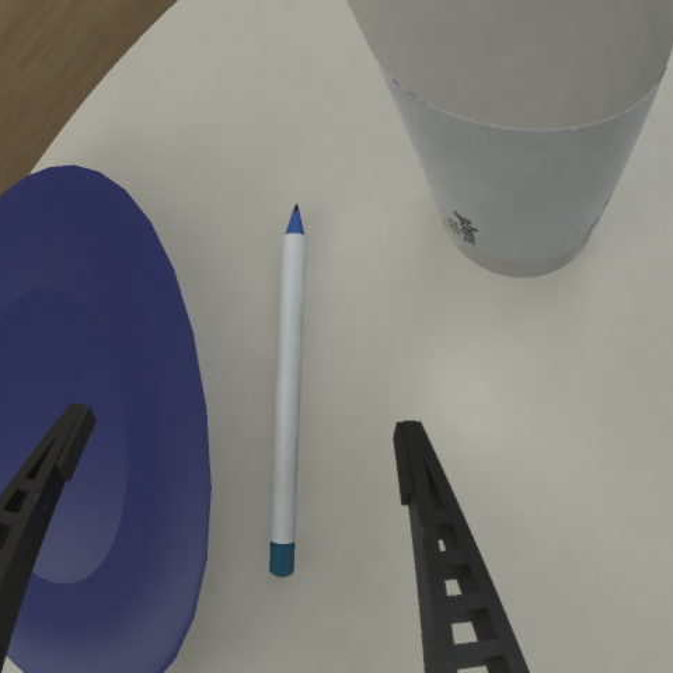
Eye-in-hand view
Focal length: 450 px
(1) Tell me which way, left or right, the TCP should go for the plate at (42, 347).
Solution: Left, as far as I can tell.
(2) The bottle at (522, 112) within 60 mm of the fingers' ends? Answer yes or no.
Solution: no
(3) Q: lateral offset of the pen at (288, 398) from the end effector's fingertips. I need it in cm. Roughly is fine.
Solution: For the pen at (288, 398): 1 cm right.
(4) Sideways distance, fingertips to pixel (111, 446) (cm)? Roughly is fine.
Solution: Approximately 6 cm left.
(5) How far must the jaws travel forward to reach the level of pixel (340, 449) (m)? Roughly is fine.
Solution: Around 0.01 m to go.
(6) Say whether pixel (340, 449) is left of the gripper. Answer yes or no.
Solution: no
